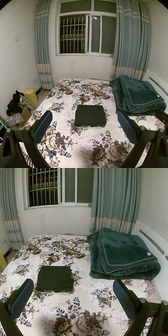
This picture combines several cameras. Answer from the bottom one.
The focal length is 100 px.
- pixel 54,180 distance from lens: 1.61 meters.
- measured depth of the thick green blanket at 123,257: 0.94 meters.
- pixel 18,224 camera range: 1.78 meters.
